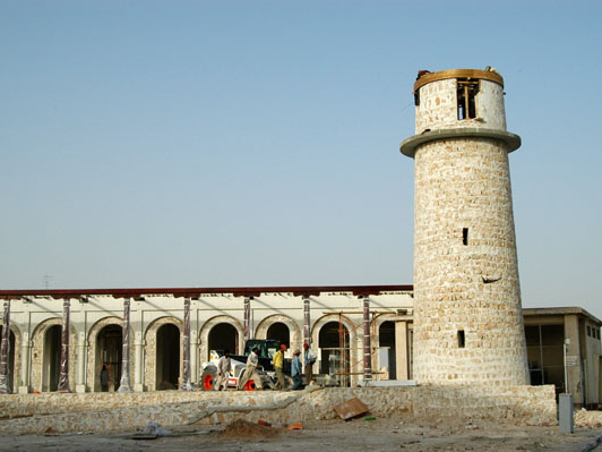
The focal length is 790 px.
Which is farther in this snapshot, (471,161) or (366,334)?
(366,334)

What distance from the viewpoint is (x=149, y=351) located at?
35.2 meters

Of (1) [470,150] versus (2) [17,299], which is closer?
(1) [470,150]

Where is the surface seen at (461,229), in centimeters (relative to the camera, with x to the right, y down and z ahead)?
(437, 9, 2137)

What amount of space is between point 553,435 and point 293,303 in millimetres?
18481

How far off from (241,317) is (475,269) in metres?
16.0

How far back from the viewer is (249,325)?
32.3 meters

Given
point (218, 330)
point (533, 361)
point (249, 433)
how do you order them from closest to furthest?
1. point (249, 433)
2. point (533, 361)
3. point (218, 330)

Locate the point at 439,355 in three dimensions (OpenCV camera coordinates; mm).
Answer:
(3756, 3495, 21240)

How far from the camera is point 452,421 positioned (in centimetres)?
2016

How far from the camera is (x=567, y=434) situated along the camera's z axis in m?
17.7

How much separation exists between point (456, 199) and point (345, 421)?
263 inches

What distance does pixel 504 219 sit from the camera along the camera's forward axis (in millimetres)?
21819

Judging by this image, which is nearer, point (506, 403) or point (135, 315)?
point (506, 403)

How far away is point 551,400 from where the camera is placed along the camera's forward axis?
2026 cm

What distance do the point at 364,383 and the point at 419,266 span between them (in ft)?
12.3

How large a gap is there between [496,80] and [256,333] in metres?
16.9

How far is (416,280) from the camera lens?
22232 mm

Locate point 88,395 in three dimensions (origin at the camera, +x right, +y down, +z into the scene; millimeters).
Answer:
(-6877, 5504, 25597)

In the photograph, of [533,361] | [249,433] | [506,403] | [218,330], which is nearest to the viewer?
[249,433]

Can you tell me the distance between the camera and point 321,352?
4136 centimetres

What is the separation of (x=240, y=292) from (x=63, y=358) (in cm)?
788

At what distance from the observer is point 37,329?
3598cm
